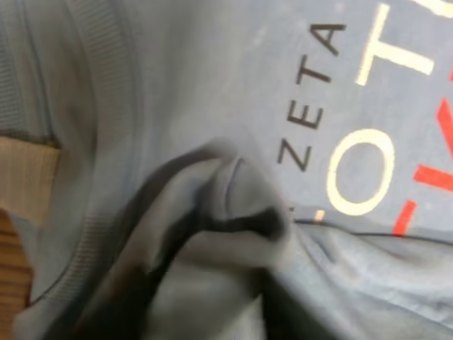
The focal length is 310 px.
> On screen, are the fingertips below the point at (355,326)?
No.
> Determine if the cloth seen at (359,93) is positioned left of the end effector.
no
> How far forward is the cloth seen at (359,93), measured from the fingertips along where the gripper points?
59 mm from the fingertips.
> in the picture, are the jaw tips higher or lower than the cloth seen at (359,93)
In the picture, the jaw tips appear lower than the cloth seen at (359,93).
